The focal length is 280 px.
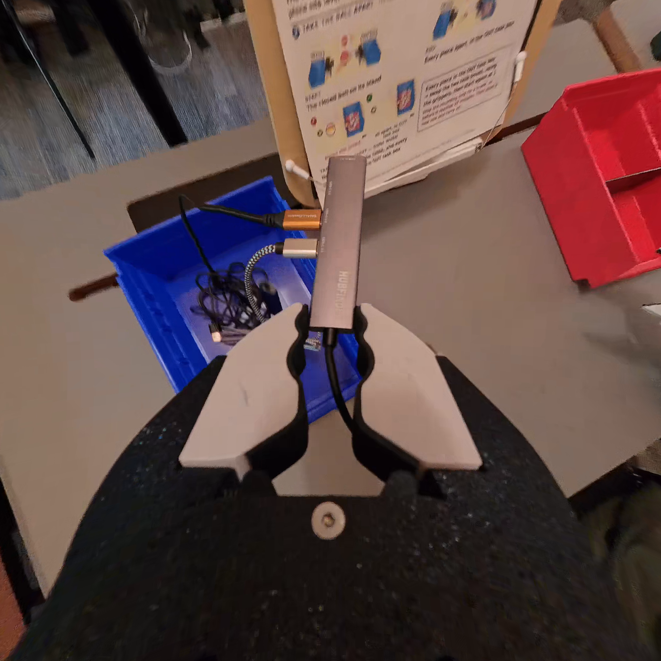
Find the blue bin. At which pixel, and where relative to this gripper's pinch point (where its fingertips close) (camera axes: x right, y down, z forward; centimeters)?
[157,264], offset (-23.1, -7.7, 22.8)

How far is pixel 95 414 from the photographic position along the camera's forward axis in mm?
380

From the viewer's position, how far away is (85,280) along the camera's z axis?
0.400 metres

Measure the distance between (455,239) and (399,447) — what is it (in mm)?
487

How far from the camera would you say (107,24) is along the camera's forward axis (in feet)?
1.443

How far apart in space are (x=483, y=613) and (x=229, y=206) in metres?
0.391

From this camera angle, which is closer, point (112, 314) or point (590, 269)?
point (112, 314)

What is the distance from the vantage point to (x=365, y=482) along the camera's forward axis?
406 mm

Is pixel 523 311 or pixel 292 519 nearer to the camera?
pixel 292 519

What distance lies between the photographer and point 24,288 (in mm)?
390

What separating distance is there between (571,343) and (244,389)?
22.91 inches

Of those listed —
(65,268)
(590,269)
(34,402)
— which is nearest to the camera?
(34,402)

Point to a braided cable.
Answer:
[249, 277]

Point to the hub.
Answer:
(338, 247)

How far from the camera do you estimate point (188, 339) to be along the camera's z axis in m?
0.384

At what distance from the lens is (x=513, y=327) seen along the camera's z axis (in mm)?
462

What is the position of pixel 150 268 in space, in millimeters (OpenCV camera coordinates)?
(-240, -82, 370)

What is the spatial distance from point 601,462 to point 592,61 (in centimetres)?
75.4

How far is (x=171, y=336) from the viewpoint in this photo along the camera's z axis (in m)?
0.348

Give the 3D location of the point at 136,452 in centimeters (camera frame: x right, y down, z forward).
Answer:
(-4.5, 2.8, 6.4)
